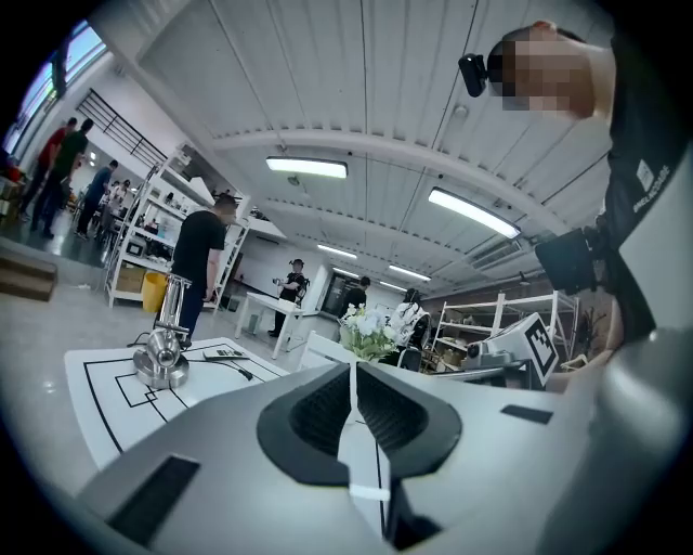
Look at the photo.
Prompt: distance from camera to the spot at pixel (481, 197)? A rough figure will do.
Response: Close to 5 ft.

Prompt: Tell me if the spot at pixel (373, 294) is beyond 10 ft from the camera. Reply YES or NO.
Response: YES

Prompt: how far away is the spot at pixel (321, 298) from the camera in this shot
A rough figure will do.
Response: Roughly 16 ft.

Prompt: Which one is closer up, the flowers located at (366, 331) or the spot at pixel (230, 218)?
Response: Going with the flowers located at (366, 331).

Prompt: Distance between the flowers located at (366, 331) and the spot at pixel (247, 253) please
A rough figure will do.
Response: Roughly 19 ft.

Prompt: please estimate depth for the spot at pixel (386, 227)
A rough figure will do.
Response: Depth: 11 ft.

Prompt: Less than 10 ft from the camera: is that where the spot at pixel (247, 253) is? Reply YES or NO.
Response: NO

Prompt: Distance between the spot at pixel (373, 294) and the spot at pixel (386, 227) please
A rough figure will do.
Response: Approximately 7 ft.

